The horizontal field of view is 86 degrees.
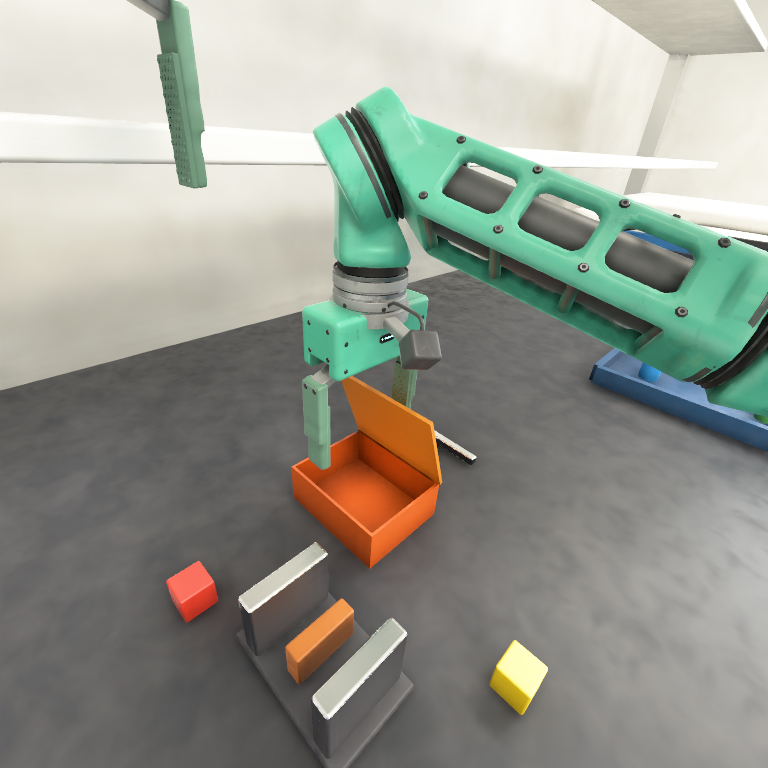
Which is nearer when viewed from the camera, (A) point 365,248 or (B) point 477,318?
(A) point 365,248

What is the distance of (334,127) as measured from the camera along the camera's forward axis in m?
0.272

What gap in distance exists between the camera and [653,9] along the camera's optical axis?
136.5 centimetres

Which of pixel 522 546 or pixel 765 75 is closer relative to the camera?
pixel 522 546

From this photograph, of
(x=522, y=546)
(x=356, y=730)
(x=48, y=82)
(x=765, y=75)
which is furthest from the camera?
(x=765, y=75)

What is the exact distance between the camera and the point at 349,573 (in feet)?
1.343

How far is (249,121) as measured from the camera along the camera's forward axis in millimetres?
1057

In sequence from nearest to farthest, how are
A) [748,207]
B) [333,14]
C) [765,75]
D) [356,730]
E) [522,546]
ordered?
[356,730] < [522,546] < [333,14] < [748,207] < [765,75]

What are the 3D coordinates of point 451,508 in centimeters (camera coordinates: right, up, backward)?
(8.0, -14.8, -49.0)

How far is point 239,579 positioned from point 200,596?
0.147 feet

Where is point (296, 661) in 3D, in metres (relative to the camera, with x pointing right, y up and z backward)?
(-0.062, -0.196, -0.292)

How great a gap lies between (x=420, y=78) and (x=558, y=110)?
42.76 inches

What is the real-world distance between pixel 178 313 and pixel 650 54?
326.0 cm

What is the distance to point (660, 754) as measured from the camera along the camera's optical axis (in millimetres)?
301

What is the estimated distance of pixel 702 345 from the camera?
0.210 meters

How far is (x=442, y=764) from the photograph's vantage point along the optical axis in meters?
0.288

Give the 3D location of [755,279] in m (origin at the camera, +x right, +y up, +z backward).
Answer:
(0.182, 0.051, -0.202)

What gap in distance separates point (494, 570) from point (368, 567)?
12.9 centimetres

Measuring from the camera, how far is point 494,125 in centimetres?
176.8

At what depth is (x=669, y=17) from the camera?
56.36 inches

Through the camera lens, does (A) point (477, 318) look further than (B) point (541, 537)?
Yes

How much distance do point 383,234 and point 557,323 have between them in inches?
33.53

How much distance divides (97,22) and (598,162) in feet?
3.613
